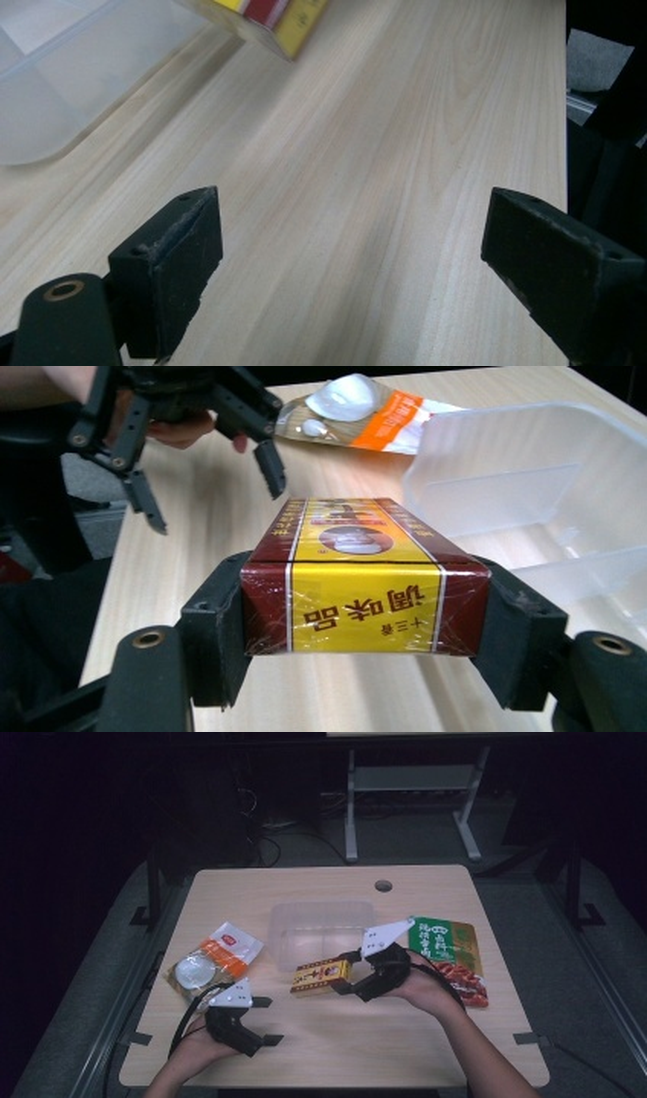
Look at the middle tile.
More than 30 cm between the camera and the pouch at (366, 412)?
Yes.
More than 58 cm between the camera and the tub at (534, 496)?
No.
More than 10 cm between the camera and the box at (363, 572)?
No.
More than 19 cm between the camera and pixel (75, 581)?
Yes.
More than 10 cm between the camera and pixel (322, 669)?
Yes.
